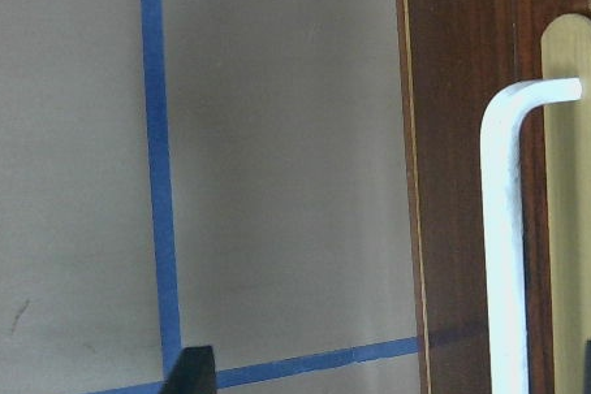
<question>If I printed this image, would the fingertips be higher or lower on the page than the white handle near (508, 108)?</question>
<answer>In the image, the fingertips appear lower than the white handle near (508, 108).</answer>
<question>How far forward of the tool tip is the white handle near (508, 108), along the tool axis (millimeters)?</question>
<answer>The white handle near (508, 108) is 40 millimeters ahead.</answer>
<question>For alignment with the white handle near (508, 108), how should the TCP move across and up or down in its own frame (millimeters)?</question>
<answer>It's 38 millimeters right and 63 millimeters up.</answer>
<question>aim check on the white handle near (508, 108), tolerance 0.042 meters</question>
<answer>No.</answer>
